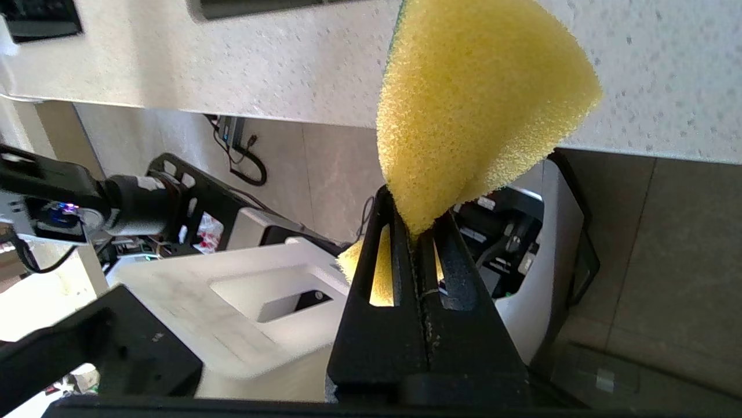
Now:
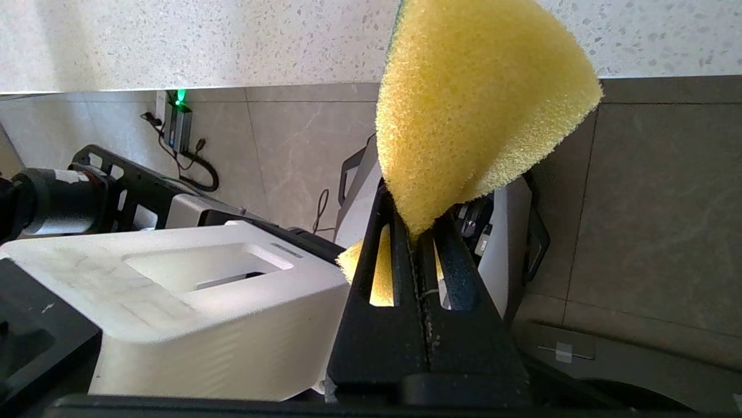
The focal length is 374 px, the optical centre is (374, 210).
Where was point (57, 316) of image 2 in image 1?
[166, 346]
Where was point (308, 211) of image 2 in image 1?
[350, 212]
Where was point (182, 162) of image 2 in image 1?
[233, 156]
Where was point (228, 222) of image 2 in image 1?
[289, 238]
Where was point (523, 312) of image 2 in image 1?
[564, 333]
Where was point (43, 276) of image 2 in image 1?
[151, 304]
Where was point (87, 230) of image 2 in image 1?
[160, 233]
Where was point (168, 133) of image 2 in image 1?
[222, 128]
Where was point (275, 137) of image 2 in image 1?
[323, 139]
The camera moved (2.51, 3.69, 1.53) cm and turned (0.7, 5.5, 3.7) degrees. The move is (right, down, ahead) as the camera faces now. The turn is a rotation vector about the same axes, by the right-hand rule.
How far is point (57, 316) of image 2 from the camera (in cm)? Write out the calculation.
In image 1: (166, 346)
Lens distortion: small
Corrected for the turn = (166, 346) rotated by (-0.7, -5.5, -3.7) degrees = (125, 375)
Parallax in x = 125 - 57 = 68 px
Pixels from centre = 125 - 374 = -249 px
Depth = (focal length * move right - pixels from centre * move ahead) / parallax = (374 * 2.51 - (-249) * 1.53) / 68 = (938.74 - (-380.97)) / 68 = 1319.71 / 68 = 19.4 cm
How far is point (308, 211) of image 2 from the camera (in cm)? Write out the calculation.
In image 1: (350, 212)
Lens distortion: small
Corrected for the turn = (350, 212) rotated by (-0.7, -5.5, -3.7) degrees = (314, 219)
Parallax in y = 219 - 211 = 8 px, too small to triangulate
Estimated depth ≈ 155.0 cm
